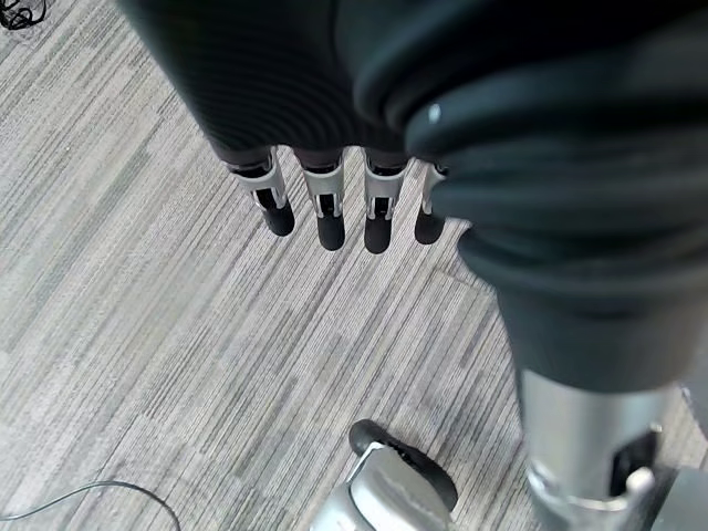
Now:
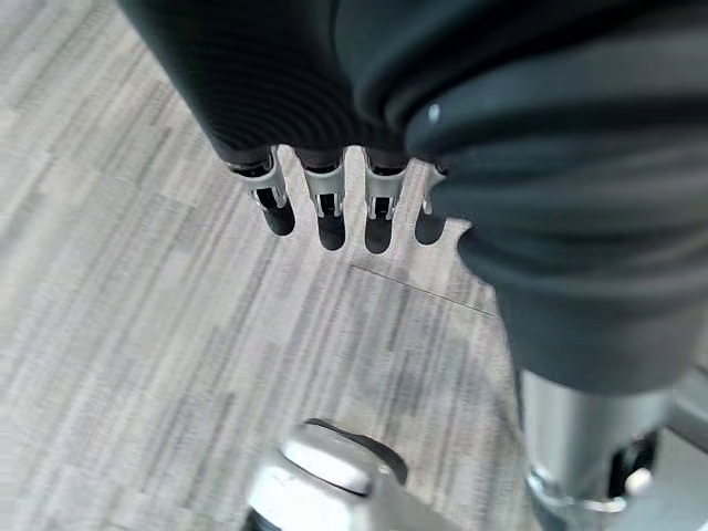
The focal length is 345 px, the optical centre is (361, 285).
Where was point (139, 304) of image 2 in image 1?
[221, 276]
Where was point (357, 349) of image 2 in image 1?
[424, 359]
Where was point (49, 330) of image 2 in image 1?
[139, 287]
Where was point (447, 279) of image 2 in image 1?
hidden
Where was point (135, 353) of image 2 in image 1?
[212, 322]
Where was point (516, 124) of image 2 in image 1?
on the gripper
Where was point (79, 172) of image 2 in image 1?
[180, 137]
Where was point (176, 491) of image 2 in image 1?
[231, 459]
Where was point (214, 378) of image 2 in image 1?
[279, 360]
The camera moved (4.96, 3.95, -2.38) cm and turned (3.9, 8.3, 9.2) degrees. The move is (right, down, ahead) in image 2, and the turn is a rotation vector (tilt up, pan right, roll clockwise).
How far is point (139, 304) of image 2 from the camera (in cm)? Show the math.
Same point in image 1: (221, 276)
Lens distortion: small
Without the rotation = (221, 276) rotated by (-3.9, -8.3, -9.2) degrees = (161, 328)
Shift in y = 328 - 304 = 24 px
Pixels from centre = 328 - 285 = 43 px
Depth = (focal length × move down - pixels from centre × move ahead) / shift = (345 × 3.95 - 43 × (-2.38)) / 24 = (1362.75 - (-102.34)) / 24 = 1465.09 / 24 = 61.0 cm
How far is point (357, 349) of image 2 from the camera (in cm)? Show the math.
Same point in image 1: (424, 359)
Lens distortion: small
Without the rotation = (424, 359) rotated by (-3.9, -8.3, -9.2) degrees = (387, 375)
Shift in x = 387 - 357 = 30 px
Pixels from centre = 387 - 361 = 26 px
Depth = (focal length × move right - pixels from centre × move ahead) / shift = (345 × 4.96 - 26 × (-2.38)) / 30 = (1711.2 - (-61.88)) / 30 = 1773.08 / 30 = 59.1 cm
